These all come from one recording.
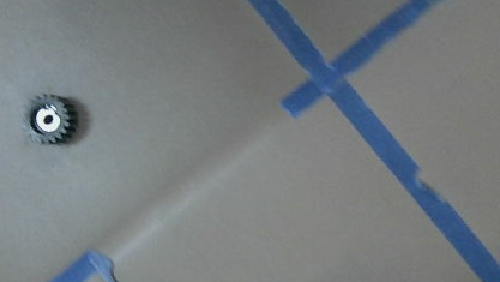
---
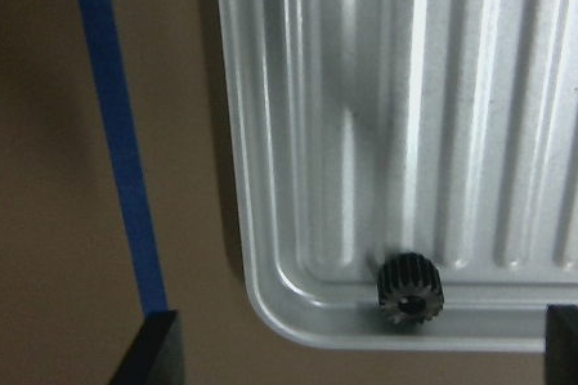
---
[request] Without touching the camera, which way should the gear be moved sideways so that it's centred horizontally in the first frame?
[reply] right
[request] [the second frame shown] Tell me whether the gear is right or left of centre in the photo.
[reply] right
